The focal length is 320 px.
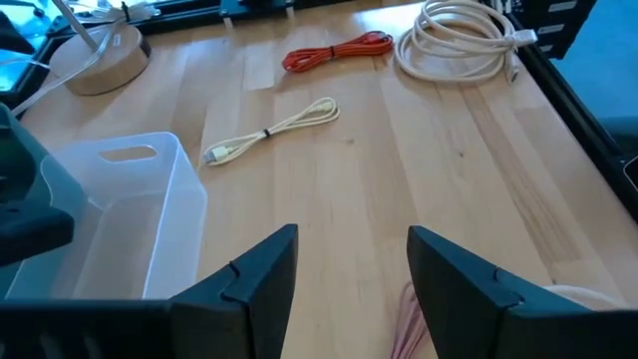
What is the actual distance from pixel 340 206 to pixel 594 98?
5.836 ft

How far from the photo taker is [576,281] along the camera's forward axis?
26.6 cm

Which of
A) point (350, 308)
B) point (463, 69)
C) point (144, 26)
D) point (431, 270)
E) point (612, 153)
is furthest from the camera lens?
point (144, 26)

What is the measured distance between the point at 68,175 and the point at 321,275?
281mm

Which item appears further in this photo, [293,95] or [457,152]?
[293,95]

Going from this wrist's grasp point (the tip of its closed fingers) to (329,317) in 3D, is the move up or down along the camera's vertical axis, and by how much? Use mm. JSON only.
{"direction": "down", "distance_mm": 95}

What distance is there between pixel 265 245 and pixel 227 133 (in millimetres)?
346

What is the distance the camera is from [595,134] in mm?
340

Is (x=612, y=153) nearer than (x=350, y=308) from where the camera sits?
No

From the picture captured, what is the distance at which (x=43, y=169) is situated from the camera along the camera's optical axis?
0.303 meters

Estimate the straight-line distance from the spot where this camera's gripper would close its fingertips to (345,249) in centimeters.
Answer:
20.0

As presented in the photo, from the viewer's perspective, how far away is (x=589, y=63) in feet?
5.390

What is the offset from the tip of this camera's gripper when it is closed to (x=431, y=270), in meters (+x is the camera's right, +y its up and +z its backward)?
(0.019, -0.005, 0.023)

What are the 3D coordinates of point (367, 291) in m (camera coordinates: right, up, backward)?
(0.040, -0.095, -0.281)

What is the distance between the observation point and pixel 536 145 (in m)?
0.345

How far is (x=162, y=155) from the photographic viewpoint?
1.058ft

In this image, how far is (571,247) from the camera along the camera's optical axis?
28.2cm

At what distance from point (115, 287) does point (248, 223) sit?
0.459ft

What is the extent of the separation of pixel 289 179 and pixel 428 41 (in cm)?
29.1

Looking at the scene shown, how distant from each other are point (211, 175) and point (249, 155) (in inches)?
1.93

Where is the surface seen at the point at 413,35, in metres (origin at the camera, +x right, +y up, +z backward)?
(0.129, 0.208, -0.453)

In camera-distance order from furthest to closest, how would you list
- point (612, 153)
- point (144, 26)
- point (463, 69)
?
point (144, 26)
point (463, 69)
point (612, 153)

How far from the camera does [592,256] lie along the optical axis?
27.6 cm

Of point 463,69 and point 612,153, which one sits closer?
point 612,153

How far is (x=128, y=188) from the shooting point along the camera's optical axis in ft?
1.188

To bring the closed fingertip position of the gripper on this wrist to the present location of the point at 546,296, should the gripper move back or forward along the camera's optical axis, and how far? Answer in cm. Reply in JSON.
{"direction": "back", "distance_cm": 4.8}

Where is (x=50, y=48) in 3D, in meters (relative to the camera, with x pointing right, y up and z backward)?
(-0.453, 0.224, -0.532)
